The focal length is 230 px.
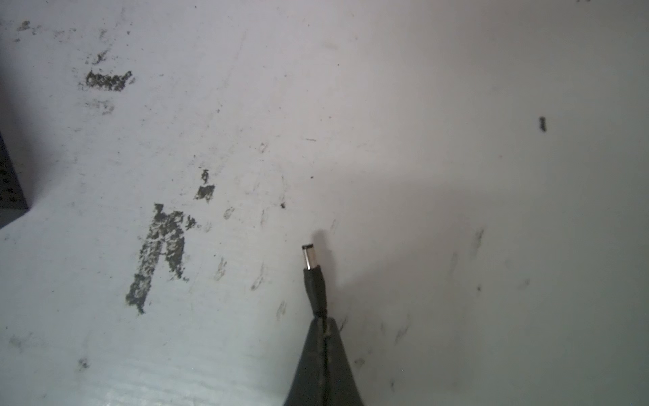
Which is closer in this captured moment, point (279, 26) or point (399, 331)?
point (399, 331)

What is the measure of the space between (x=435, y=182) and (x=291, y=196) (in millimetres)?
69

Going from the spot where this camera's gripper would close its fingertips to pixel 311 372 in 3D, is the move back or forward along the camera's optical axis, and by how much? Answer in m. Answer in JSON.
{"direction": "back", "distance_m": 0.028}

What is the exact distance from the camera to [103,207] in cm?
11.3

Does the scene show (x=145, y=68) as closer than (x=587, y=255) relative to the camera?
No

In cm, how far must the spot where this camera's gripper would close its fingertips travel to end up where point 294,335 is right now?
1.6

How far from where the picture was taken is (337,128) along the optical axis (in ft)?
0.37

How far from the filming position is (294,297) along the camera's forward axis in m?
0.10

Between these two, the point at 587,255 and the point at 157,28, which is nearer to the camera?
the point at 587,255

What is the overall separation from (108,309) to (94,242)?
3.1cm

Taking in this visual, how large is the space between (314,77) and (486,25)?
9.2 cm

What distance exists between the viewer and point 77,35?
0.416 feet

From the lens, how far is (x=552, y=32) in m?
0.11

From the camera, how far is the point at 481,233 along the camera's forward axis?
0.10m

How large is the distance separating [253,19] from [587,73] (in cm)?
17.1

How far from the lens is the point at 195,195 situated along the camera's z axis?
0.367 ft

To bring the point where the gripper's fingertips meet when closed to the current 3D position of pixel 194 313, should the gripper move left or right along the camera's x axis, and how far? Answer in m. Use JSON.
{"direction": "left", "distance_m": 0.059}

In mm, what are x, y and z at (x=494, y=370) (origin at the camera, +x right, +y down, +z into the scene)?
(72, 68, 96)

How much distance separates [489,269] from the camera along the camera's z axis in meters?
0.10

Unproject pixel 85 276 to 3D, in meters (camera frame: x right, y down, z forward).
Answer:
(-0.115, 0.035, 0.109)

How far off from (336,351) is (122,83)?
161 millimetres

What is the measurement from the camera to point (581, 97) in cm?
10.9

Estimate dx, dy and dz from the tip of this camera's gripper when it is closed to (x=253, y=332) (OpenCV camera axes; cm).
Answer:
(-3.1, 0.6, 0.8)

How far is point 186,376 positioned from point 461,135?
0.540 feet

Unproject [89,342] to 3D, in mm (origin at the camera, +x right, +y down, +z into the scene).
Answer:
(-109, 62, 105)
